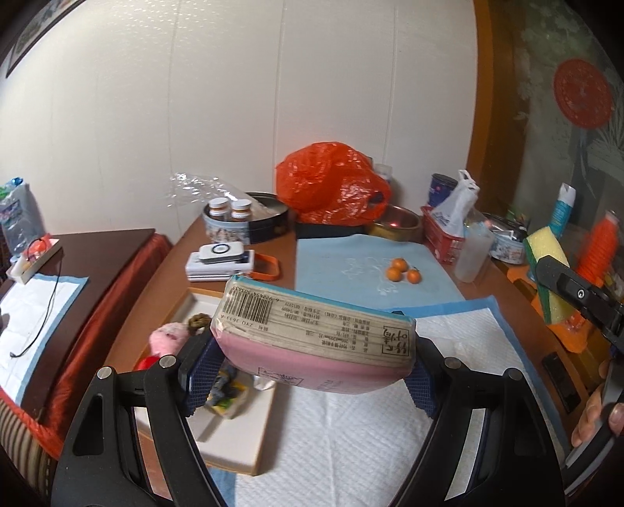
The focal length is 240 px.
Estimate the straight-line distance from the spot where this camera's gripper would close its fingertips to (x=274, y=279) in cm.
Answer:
37.9

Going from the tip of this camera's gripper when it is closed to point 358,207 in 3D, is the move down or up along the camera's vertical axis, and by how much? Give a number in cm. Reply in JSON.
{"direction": "up", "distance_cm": 15.5}

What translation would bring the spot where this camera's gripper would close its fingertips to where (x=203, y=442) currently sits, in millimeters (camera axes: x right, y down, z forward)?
(-130, 196, 77)

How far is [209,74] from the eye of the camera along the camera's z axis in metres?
0.581

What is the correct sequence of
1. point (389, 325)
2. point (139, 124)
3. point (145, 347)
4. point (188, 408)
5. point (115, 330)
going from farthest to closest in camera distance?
point (139, 124) → point (115, 330) → point (145, 347) → point (389, 325) → point (188, 408)

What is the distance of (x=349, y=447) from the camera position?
0.733 feet

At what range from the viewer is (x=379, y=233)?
2.081 ft

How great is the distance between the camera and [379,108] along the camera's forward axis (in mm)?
689

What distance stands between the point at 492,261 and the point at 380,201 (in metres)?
0.457

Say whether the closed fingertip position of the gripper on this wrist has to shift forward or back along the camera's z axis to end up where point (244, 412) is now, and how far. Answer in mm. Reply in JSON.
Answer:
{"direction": "forward", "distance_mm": 125}

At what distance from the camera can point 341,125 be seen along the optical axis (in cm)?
71.9

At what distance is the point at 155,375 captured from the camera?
0.063 m

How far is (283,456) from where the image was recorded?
210mm

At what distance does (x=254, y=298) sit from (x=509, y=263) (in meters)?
0.873

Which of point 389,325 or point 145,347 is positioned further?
point 145,347

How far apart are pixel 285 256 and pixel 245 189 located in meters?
0.370

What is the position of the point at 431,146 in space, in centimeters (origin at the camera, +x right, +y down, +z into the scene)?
(46.3, -41.4, 76.1)

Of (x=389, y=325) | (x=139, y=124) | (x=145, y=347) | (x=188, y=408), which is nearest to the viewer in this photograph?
(x=188, y=408)

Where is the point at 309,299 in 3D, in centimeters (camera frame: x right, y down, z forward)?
(0.0, 1.6, 8.5)

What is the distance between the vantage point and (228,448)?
208 millimetres

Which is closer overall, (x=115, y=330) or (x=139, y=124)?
(x=115, y=330)

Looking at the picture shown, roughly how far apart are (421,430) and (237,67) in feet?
3.267

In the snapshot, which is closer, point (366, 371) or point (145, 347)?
point (366, 371)

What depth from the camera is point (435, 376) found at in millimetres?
68

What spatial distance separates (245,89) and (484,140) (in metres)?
0.882

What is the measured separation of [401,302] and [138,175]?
0.992 m

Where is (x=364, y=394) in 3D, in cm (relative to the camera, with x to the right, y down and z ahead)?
(7.8, 19.7, 29.2)
